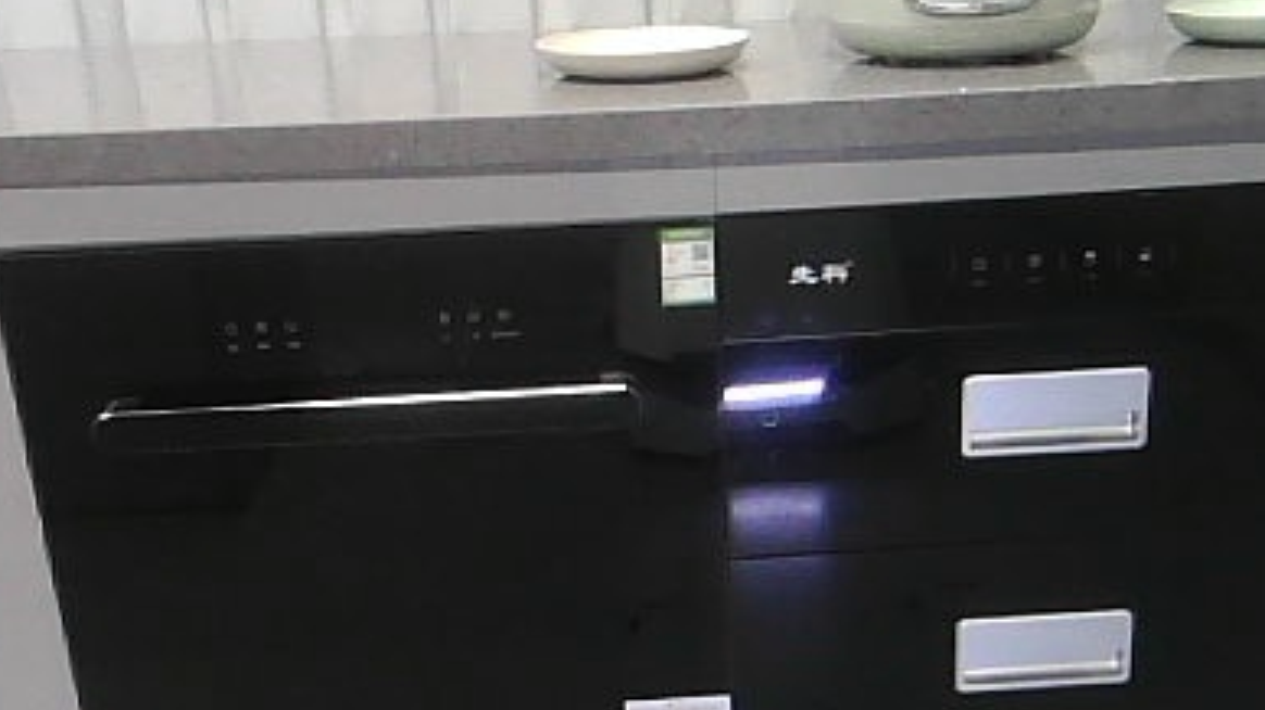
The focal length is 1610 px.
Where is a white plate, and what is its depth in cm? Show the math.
Position in the image: (656, 47)
Edges: (539, 53), (738, 53)
Span in pixels = 738 − 539 = 199 px
Actual span ≈ 17.4 cm
Distance = focal length × actual span / span in pixels = 1610 × 17.4 / 199 = 140.8 cm
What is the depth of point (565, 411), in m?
1.348
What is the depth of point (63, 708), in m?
1.438
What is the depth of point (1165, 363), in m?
1.392
